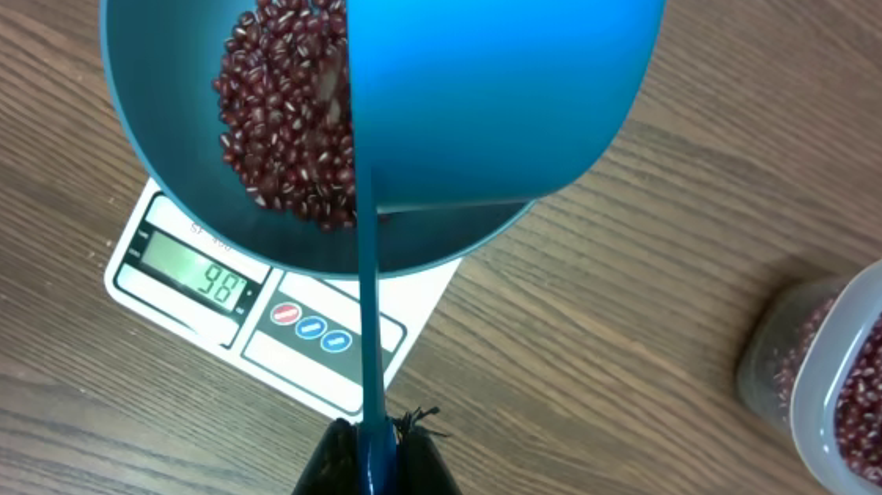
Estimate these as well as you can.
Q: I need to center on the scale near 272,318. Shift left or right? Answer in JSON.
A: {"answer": "left"}
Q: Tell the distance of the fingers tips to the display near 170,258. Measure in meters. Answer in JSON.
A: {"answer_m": 0.196}
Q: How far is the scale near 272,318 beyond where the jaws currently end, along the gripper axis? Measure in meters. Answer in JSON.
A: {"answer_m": 0.149}
